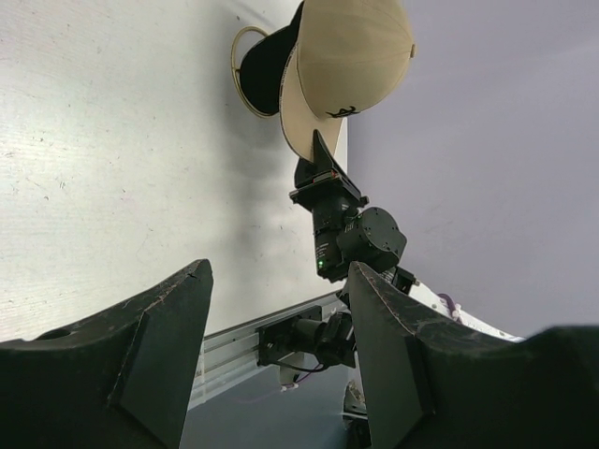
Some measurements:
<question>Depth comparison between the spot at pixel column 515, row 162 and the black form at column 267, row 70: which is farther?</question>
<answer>the spot at pixel column 515, row 162</answer>
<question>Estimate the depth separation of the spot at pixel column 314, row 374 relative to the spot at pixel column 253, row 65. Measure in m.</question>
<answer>about 0.260m</answer>
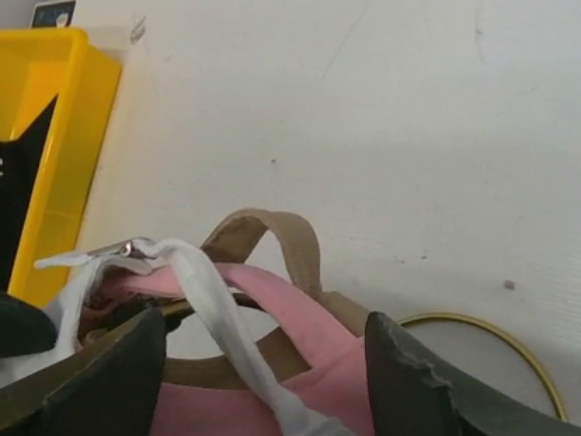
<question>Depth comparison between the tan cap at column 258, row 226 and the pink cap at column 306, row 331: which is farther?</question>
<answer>the tan cap</answer>
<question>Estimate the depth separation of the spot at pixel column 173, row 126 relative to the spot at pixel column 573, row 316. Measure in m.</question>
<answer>about 0.244m</answer>
